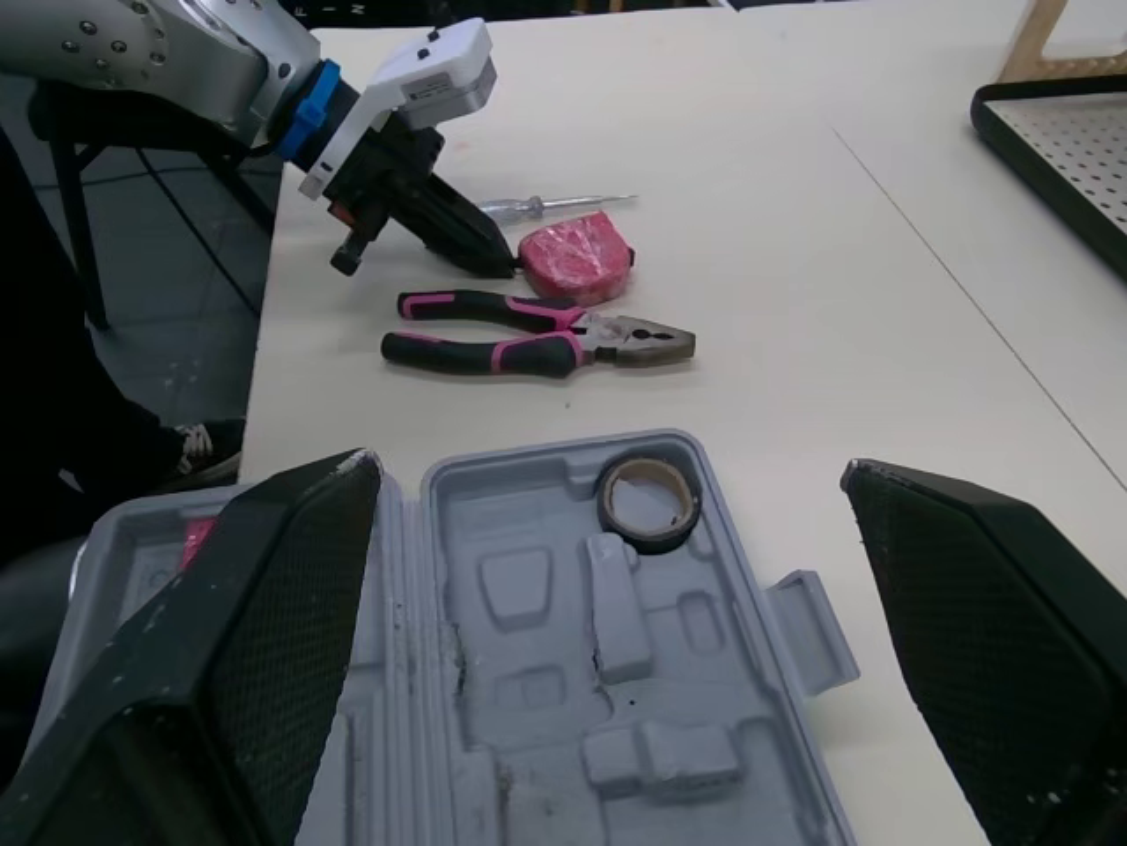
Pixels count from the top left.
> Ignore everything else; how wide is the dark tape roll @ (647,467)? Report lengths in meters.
0.043 meters
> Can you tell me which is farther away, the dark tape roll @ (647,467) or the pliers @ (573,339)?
the pliers
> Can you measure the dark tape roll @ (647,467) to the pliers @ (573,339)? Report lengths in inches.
3.1 inches
